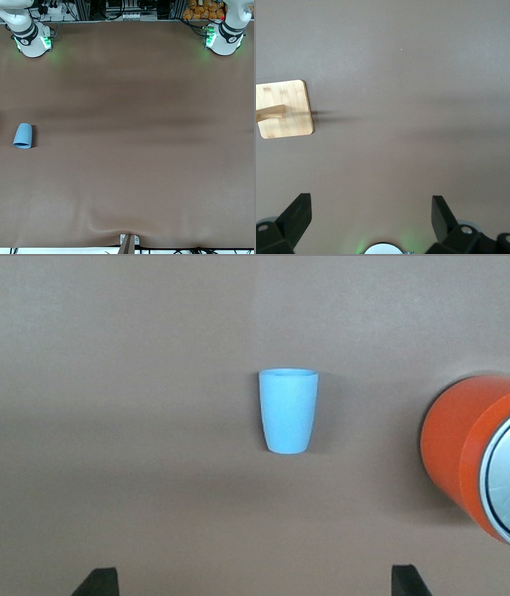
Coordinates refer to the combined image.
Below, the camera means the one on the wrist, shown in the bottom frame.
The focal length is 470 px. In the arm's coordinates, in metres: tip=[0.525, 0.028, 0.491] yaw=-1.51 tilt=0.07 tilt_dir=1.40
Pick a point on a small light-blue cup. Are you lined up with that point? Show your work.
Small light-blue cup: at (288, 411)
Where the gripper would land: (297, 417)
Offset right in the picture ≈ -0.011 m
Offset up in the picture ≈ 0.007 m
Picture right, in the arm's axes = (cos(yaw), sin(yaw)) = (cos(-1.51), sin(-1.51)) = (0.061, -0.998)
Picture up, in the arm's axes = (-sin(yaw), cos(yaw)) = (0.998, 0.061)
Move = offset right * picture right + offset up * picture up = -0.011 * (0.061, -0.998) + 0.007 * (0.998, 0.061) = (0.006, 0.011) m
Goal = tip + move = (0.525, 0.028) + (0.006, 0.011) = (0.531, 0.039) m
Distance to move = sqrt(0.006^2 + 0.011^2) = 0.013 m
Lined up (within 0.02 m)? 0.013 < 0.02, so yes
